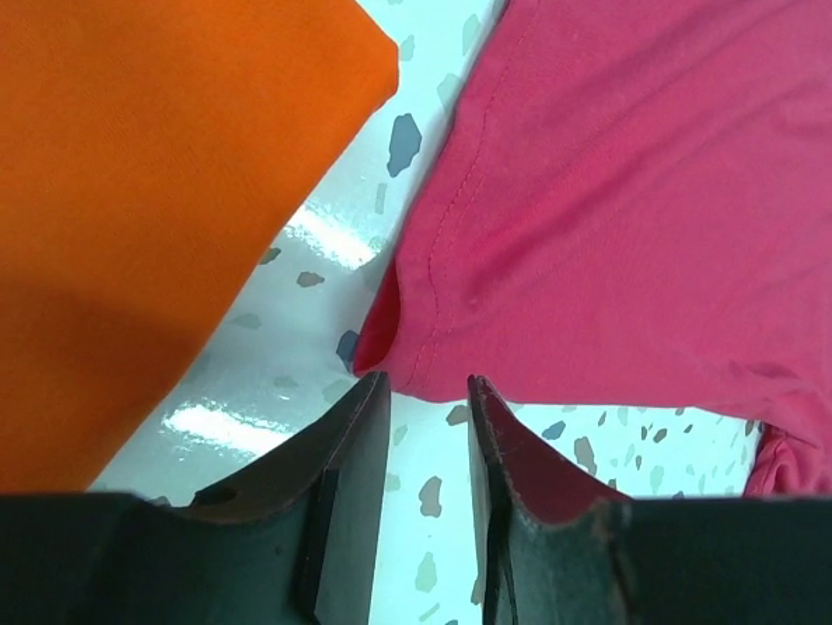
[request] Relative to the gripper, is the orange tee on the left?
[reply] Yep
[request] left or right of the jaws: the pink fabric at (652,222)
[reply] Right
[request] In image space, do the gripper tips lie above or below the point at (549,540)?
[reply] Above
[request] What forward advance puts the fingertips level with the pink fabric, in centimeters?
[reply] 13.4 centimetres
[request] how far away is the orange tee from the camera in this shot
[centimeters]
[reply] 11.8 centimetres
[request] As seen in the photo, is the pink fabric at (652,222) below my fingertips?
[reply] Nope
